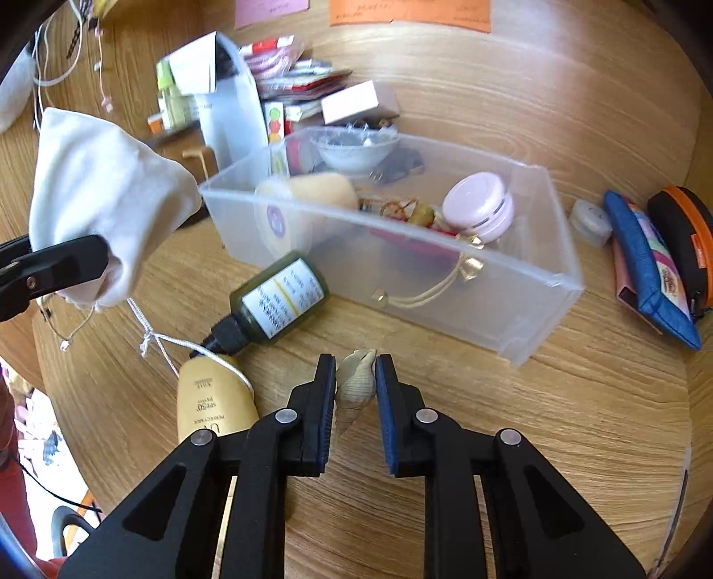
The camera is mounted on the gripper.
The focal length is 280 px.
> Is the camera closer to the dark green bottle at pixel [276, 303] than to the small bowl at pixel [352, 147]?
yes
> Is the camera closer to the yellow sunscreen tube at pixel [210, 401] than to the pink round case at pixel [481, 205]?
yes
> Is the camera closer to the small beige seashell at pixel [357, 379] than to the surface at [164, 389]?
yes
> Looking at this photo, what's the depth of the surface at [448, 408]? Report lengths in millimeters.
I'd estimate 140 mm.
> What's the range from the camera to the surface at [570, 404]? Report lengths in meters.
It's about 0.13 m away.
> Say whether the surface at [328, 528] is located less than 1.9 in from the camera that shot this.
no
